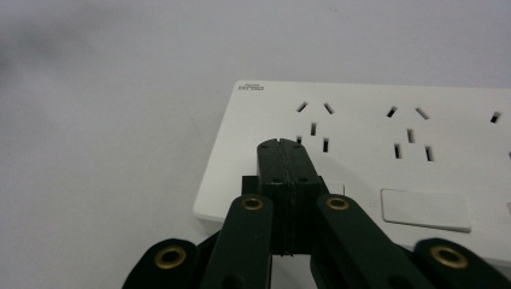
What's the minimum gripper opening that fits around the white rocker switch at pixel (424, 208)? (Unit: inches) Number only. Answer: 0.5
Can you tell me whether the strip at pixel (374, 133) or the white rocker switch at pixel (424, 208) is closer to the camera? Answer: white rocker switch
